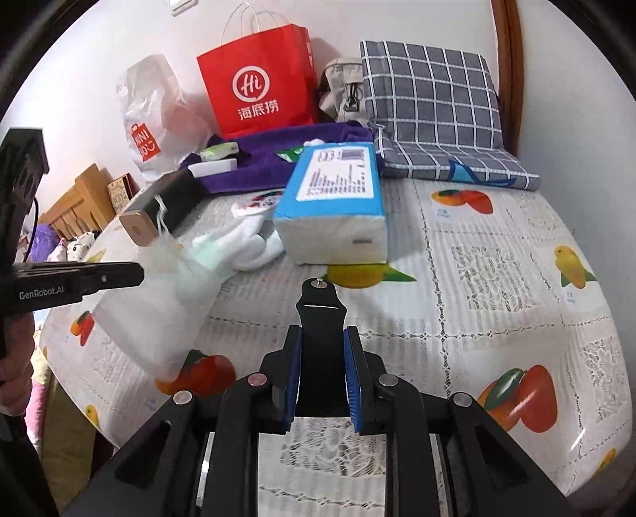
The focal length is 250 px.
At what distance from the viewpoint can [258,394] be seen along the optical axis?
69mm

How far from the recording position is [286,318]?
18.9 centimetres

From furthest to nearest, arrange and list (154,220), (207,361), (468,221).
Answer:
(154,220)
(468,221)
(207,361)

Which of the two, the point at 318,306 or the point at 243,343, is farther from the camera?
the point at 243,343

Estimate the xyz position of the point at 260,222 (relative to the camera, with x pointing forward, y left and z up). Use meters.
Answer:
(0.265, 0.069, 0.054)

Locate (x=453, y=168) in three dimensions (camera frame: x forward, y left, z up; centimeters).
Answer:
(27.7, -17.6, 13.8)

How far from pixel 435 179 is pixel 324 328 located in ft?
0.919

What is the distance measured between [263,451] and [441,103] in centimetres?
52.8

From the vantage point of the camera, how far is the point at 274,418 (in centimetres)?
6.2

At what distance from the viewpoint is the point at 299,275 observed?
0.218m

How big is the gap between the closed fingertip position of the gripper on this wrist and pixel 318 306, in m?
0.018

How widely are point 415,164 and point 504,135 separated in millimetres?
435

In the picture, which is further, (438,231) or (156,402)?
(438,231)

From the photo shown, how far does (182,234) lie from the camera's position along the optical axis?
30.7cm

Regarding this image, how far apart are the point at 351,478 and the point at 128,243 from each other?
18.01 inches

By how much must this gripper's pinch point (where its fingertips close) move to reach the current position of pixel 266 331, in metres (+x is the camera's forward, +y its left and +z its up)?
(0.055, 0.045, -0.011)

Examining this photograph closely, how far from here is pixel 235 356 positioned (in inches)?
6.82

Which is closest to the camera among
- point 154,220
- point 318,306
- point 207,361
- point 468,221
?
point 318,306

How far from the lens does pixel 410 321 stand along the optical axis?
171 mm

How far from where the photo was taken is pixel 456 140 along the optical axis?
0.353 m

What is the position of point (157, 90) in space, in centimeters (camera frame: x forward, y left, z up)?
(33.2, 36.1, 39.3)

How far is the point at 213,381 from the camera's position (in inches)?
6.30

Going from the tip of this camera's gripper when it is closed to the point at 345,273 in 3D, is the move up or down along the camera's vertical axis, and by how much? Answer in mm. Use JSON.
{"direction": "up", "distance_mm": 34}

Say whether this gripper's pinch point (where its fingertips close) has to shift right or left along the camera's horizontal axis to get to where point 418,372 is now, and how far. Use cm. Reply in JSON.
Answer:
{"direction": "right", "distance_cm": 6.2}

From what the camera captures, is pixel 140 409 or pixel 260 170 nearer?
pixel 140 409

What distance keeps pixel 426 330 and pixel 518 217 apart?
21.4 cm

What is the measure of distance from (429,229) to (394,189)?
0.273 feet
